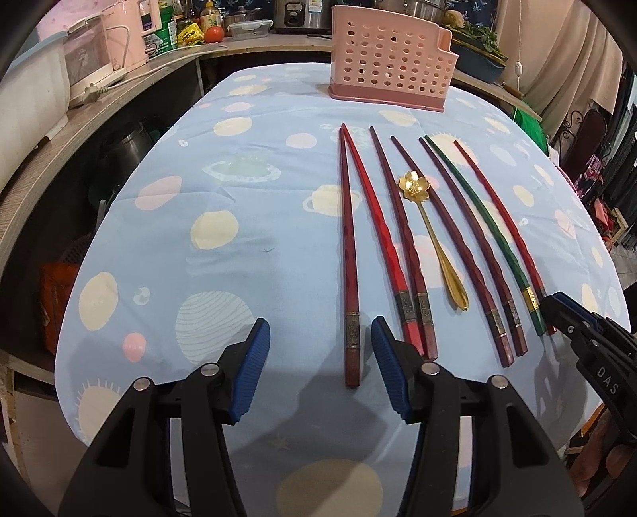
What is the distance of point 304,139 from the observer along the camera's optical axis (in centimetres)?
22.0

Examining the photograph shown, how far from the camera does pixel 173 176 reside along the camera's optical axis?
0.617ft

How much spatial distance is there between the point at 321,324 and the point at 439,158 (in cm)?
21.0

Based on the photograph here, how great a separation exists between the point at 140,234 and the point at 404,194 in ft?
0.692

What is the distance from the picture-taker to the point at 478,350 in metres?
0.118

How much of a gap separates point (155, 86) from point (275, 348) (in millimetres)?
628

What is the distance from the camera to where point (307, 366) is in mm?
114

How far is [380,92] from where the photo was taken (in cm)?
27.9

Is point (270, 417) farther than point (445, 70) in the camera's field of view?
No

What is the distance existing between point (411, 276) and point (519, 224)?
149mm

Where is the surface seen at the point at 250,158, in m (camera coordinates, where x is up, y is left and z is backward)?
(0.090, 0.062, -0.201)

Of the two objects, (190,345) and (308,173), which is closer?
(190,345)

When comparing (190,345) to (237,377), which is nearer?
(237,377)

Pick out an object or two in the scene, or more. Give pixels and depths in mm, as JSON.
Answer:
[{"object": "pink basket", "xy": [392, 66], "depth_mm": 243}, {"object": "dark red chopstick", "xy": [347, 254], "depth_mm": 149}, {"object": "bench", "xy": [167, 254], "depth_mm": 144}, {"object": "gold spoon", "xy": [431, 235], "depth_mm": 162}]

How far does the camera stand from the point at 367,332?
0.410 ft

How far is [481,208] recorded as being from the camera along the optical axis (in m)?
0.179

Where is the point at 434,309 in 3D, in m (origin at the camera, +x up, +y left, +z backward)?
(-0.030, -0.068, -0.132)

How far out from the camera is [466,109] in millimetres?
333
